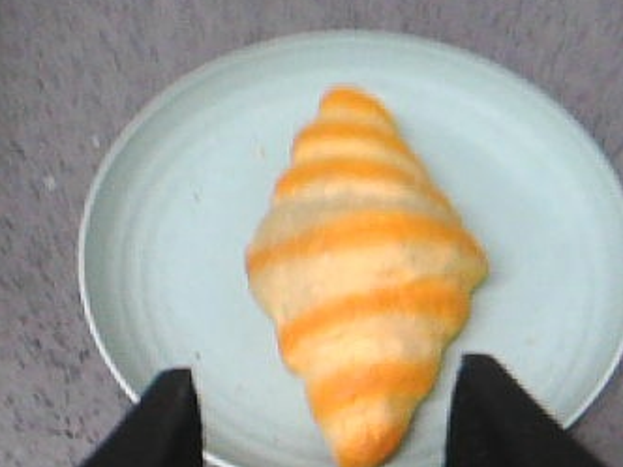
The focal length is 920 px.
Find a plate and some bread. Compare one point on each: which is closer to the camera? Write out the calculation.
Plate: at (181, 190), depth ≈ 37.3 cm
Bread: at (364, 263), depth ≈ 30.2 cm
Compare the depths: 30.2 < 37.3
Answer: bread
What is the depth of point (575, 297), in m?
0.34
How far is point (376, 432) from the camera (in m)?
0.29
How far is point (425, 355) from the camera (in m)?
0.30
